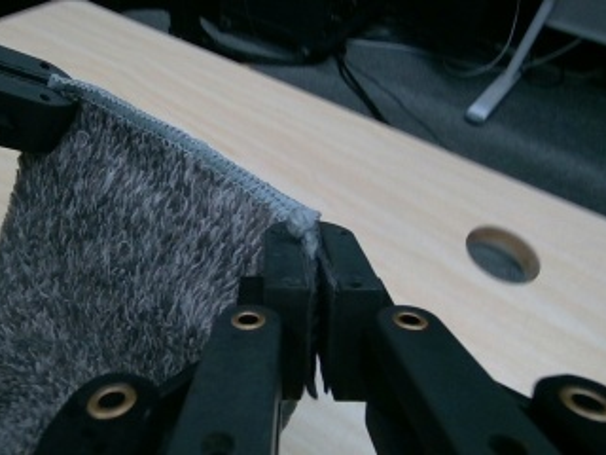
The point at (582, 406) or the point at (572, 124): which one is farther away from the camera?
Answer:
point at (572, 124)
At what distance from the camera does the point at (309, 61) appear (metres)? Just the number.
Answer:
1.74
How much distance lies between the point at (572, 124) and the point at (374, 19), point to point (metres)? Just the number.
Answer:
0.97
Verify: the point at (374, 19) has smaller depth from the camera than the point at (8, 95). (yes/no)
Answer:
No
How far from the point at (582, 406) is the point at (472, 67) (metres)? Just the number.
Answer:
2.03
